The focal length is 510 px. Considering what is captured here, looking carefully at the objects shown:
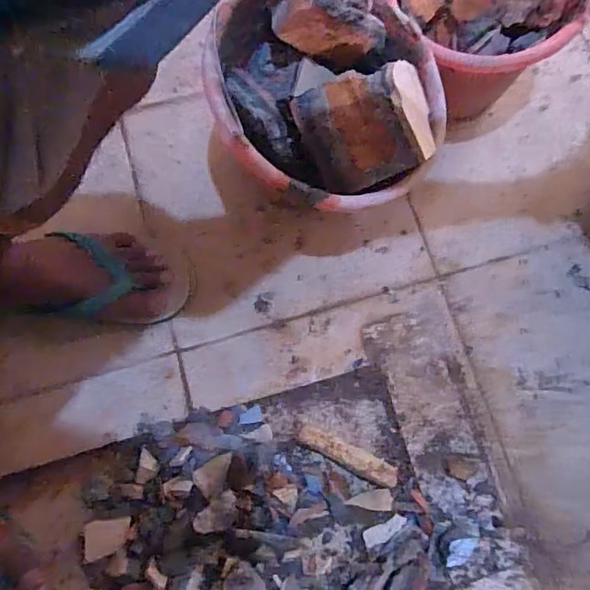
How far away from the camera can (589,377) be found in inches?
23.77

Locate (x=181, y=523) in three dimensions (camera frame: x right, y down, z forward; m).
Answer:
(-0.121, 0.243, 0.540)

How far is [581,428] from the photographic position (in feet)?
1.934

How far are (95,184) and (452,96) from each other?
471mm

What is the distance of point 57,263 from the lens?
0.577m

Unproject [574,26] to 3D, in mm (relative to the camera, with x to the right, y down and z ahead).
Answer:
(294, -282, 536)

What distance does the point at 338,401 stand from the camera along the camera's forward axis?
0.604m

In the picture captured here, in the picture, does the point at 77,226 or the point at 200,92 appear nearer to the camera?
the point at 77,226

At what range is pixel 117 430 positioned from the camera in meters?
0.578

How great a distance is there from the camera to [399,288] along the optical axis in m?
0.631

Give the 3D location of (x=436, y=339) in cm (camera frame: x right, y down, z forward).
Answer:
(17.1, 5.4, 61.6)

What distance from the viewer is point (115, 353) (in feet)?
1.961

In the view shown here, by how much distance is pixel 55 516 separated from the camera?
21.50 inches

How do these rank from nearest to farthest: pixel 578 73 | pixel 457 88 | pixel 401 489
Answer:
pixel 401 489, pixel 457 88, pixel 578 73

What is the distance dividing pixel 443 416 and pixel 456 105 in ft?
1.312

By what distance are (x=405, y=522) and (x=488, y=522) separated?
0.092 metres

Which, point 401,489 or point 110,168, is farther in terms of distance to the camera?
point 110,168

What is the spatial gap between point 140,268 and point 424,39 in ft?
1.308

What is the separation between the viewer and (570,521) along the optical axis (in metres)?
0.558

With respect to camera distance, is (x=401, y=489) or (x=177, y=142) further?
(x=177, y=142)

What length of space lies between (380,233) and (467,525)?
1.155 ft

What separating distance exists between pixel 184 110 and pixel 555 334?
0.557m

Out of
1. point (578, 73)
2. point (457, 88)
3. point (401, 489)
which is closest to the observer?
point (401, 489)
